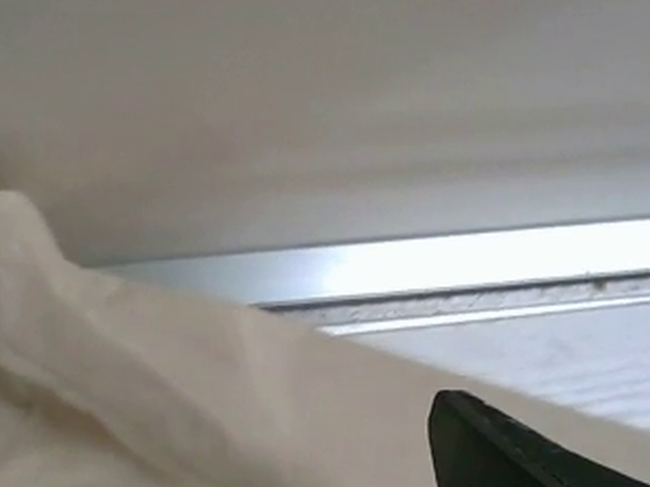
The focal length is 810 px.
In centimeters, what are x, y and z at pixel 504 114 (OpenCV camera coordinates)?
(4.5, -3.2, 21.5)

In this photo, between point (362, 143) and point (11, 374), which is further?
point (11, 374)

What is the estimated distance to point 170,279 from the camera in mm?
271

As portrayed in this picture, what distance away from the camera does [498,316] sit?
0.928 ft

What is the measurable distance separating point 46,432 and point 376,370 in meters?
0.109

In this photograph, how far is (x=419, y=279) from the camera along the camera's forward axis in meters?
0.284

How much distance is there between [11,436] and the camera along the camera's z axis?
0.791 ft

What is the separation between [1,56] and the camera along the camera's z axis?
0.163m

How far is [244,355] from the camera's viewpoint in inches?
10.37

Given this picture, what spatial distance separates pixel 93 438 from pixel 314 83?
5.24 inches

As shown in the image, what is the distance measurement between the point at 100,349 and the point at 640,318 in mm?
185

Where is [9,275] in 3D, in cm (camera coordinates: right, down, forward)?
(-9.9, 1.0, 24.3)

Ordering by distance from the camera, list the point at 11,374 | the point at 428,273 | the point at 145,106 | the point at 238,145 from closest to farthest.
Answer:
the point at 145,106, the point at 238,145, the point at 11,374, the point at 428,273

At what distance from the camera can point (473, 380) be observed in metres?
0.272

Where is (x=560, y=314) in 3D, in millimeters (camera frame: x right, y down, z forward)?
(80, 25, 286)

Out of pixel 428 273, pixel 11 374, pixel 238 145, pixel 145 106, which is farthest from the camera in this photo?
pixel 428 273

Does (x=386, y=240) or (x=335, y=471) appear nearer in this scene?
(x=335, y=471)

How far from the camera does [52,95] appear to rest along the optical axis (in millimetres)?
177

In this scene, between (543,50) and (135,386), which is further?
(135,386)

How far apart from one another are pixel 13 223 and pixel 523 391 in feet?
0.565

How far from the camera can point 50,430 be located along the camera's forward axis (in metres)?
0.244

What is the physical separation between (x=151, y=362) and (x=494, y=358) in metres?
0.115
